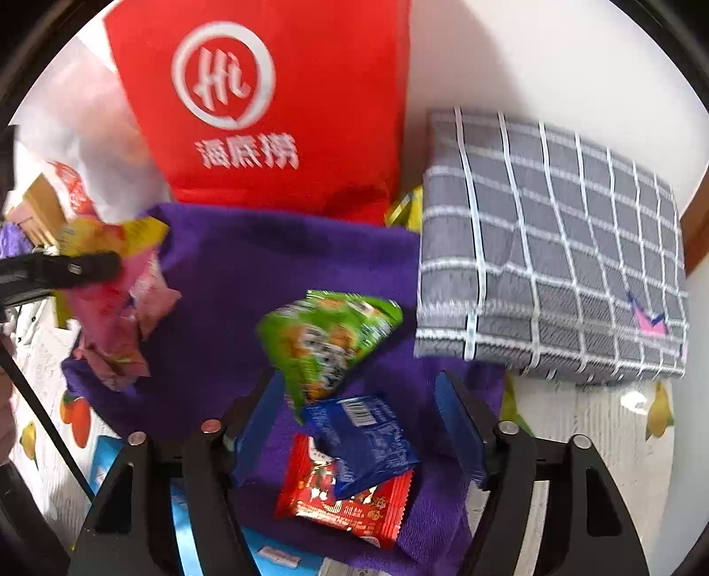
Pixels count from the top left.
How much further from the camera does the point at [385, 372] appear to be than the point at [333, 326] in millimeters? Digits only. 23
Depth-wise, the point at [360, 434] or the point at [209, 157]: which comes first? point at [360, 434]
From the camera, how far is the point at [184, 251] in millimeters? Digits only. 229
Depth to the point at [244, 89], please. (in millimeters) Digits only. 122
